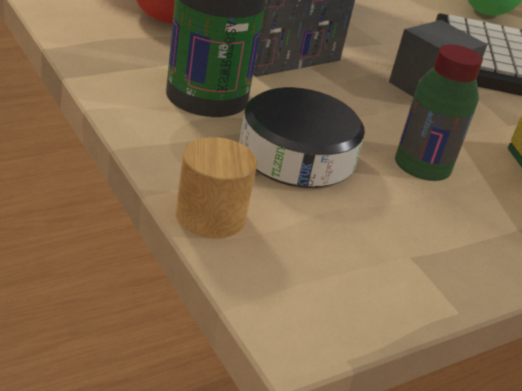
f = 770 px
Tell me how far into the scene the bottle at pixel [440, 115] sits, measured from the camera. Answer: 528 mm
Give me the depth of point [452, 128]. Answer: 534 mm
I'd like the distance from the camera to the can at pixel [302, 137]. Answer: 511 mm
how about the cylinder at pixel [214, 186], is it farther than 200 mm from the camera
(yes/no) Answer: yes
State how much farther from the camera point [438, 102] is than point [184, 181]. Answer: 70 mm
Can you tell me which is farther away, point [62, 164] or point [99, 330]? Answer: point [62, 164]
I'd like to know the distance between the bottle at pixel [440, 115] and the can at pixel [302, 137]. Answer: 98 mm
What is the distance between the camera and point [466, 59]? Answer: 519 mm
